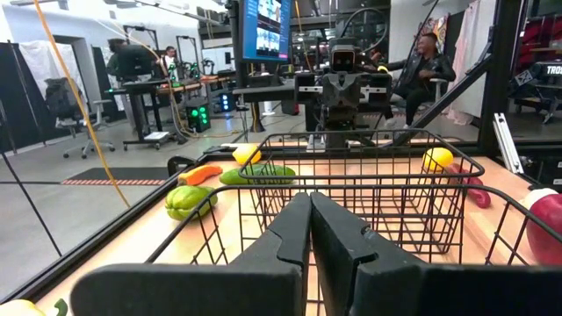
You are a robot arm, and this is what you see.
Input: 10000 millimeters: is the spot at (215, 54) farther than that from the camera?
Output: No
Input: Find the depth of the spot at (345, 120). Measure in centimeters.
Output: Around 71.5 centimeters
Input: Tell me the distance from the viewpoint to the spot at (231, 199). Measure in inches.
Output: Around 22.2 inches
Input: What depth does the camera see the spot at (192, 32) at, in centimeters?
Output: Around 581.6 centimeters
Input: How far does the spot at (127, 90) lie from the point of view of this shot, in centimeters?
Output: Around 451.1 centimeters
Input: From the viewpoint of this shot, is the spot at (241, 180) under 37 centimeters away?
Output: No
